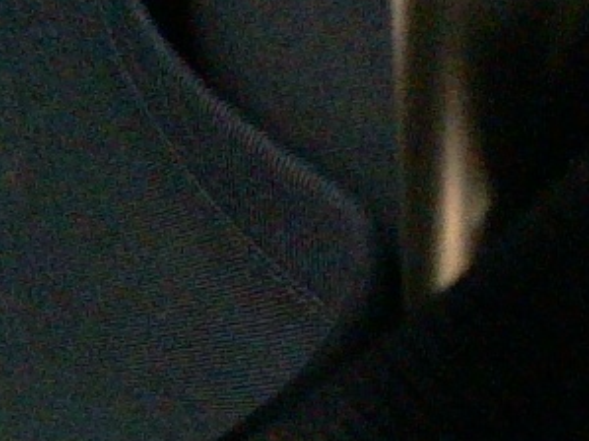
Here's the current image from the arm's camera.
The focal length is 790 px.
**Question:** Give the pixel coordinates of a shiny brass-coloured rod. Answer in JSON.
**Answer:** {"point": [458, 69]}

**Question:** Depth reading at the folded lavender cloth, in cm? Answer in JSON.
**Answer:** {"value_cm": null}

